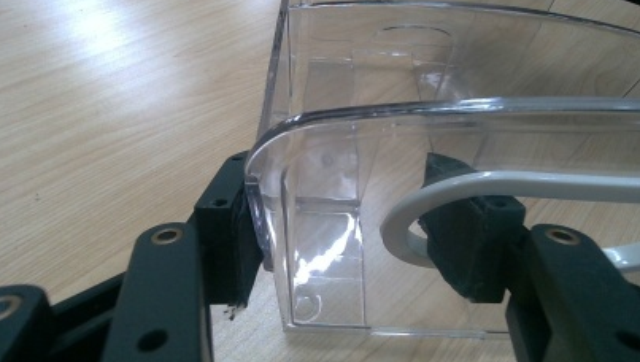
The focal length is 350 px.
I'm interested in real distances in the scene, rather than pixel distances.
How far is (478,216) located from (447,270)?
22 mm

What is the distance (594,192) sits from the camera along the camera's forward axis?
7.8cm

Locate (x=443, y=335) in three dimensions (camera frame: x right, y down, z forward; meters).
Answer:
(0.064, 0.080, 0.176)

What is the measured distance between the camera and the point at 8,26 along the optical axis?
1.063 ft

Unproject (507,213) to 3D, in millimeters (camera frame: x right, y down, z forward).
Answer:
(42, 7, 76)

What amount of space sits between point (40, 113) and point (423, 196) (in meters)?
0.29

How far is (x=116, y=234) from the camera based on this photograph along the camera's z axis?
7.92 inches

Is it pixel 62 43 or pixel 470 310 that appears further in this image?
pixel 62 43

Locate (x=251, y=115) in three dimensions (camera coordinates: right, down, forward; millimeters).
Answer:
(-53, -51, 267)

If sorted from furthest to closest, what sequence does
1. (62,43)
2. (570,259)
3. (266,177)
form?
(62,43), (266,177), (570,259)

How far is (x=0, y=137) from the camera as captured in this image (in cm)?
24.1

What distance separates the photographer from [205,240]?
80 mm

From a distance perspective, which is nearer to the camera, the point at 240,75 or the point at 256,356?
the point at 256,356

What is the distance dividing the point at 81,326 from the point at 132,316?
2.1 centimetres

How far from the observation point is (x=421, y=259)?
0.340 feet

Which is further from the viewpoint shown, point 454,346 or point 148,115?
point 148,115

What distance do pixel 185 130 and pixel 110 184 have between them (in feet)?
0.20

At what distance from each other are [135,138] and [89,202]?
56mm

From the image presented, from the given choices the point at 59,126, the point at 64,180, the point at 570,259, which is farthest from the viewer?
the point at 59,126

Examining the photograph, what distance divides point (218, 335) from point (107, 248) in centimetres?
8.4

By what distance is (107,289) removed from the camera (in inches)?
2.78

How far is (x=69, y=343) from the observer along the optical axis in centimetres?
6.2

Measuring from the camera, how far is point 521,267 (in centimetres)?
7.4
